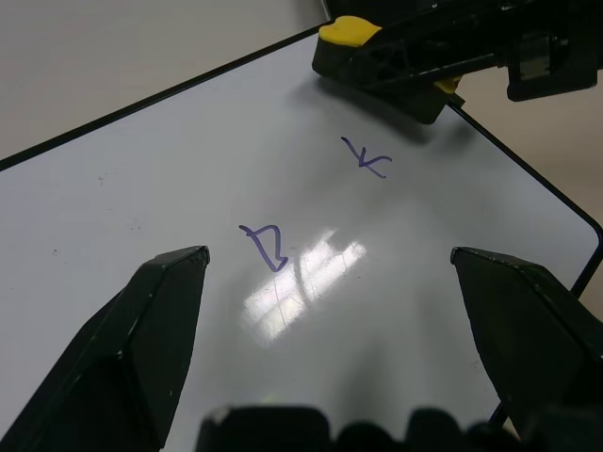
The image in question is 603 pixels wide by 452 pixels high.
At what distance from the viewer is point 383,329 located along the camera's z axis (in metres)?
0.138

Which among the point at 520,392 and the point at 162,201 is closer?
the point at 520,392

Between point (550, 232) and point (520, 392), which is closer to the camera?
point (520, 392)

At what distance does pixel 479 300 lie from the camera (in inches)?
3.57

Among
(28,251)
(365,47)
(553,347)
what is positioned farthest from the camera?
(365,47)

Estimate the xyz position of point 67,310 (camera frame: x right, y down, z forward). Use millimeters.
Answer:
(-73, 26, 115)

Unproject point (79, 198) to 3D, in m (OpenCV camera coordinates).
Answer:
(-0.080, -0.011, 0.133)

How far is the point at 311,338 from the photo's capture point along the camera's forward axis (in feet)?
0.428

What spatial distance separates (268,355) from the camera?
4.85 inches

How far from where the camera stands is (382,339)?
0.446ft

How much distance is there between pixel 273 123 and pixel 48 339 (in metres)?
0.122

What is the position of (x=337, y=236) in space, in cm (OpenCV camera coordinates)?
(1.6, 0.4, 15.6)

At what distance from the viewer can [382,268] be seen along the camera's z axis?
0.153m

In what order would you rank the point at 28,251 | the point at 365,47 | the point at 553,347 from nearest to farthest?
the point at 553,347 → the point at 28,251 → the point at 365,47

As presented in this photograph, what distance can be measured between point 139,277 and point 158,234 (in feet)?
0.206

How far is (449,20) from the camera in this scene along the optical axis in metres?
0.132

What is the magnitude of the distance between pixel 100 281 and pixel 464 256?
0.371 ft

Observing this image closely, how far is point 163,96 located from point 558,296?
192 millimetres

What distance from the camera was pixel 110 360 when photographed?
5.8 cm

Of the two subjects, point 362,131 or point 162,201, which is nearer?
point 162,201

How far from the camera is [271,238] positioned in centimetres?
14.7

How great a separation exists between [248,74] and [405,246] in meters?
0.114

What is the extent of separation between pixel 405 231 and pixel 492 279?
0.269 feet
